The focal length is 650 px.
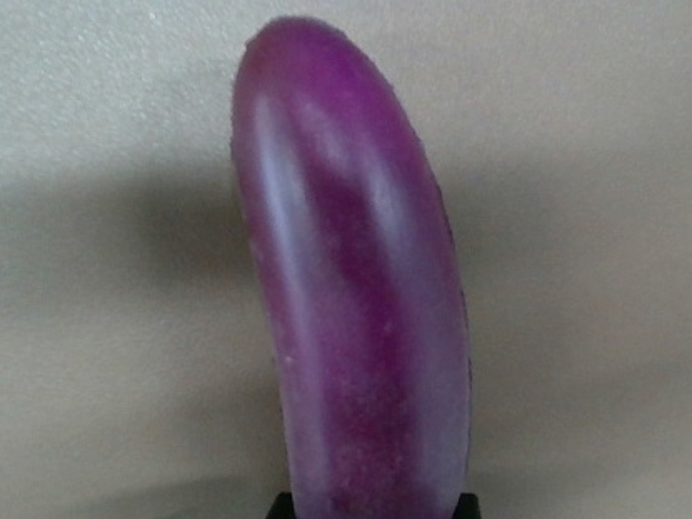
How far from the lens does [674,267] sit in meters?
0.172

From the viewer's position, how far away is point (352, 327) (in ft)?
0.385

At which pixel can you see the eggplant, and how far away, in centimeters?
[362,332], 11.7 centimeters

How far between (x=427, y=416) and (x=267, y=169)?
0.182 feet

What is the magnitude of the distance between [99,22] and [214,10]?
0.023m

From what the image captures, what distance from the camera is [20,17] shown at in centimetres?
13.4

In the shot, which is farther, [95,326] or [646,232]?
[646,232]

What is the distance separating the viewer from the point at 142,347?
149mm

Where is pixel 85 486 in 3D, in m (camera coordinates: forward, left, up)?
(0.152, 0.059, -0.052)

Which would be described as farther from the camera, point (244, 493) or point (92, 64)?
point (244, 493)

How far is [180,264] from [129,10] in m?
0.053

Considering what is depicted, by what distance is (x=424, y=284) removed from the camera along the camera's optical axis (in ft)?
0.393

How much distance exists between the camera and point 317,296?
11.7 centimetres

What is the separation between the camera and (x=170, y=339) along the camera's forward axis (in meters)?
0.150

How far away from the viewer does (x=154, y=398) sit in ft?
0.497

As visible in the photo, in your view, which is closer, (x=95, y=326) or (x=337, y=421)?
(x=337, y=421)

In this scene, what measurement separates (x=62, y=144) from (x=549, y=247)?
11.5cm

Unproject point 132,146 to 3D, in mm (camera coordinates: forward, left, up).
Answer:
(142, 44, 24)
